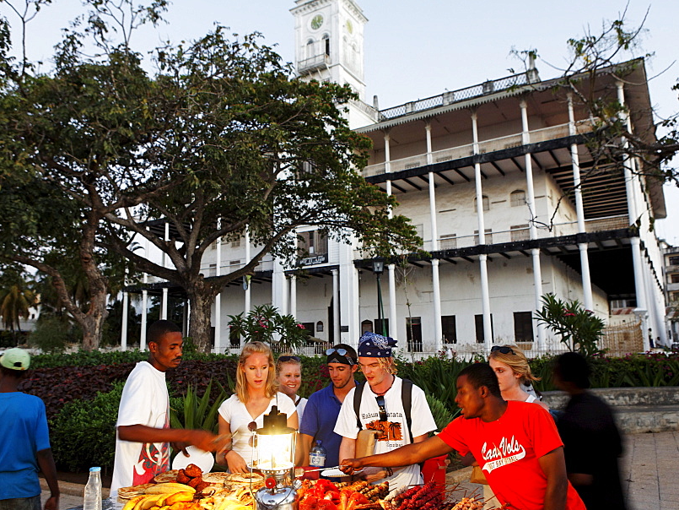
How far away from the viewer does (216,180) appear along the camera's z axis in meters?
13.5

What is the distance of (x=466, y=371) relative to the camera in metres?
2.67

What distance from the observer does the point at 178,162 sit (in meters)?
13.3

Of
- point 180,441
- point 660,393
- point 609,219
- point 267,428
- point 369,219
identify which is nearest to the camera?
point 267,428

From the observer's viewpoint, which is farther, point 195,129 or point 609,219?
point 609,219

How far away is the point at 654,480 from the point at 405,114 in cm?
2379

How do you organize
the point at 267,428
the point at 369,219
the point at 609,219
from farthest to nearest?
the point at 609,219 → the point at 369,219 → the point at 267,428

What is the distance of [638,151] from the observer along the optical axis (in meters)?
7.37

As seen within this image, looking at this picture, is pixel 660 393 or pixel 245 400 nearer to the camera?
pixel 245 400

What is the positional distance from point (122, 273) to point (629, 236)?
19.9m

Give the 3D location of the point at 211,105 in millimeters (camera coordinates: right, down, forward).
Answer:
(-3181, -3688, 13236)

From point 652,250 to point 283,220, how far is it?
82.2 ft

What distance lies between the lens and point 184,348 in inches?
527

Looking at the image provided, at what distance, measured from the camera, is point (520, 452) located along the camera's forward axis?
8.17 feet

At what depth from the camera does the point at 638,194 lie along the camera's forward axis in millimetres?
28268

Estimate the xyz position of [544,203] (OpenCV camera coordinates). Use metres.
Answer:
(10.03, -2.50, 26.57)

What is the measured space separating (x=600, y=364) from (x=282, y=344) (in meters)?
7.72

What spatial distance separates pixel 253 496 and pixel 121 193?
527 inches

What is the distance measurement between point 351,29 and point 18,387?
31.2m

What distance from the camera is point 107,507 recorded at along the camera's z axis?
281 cm

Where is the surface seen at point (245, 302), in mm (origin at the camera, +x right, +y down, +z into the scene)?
(-5937, 3015, 33730)

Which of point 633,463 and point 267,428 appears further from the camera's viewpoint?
point 633,463

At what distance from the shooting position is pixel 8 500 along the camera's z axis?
10.4 feet
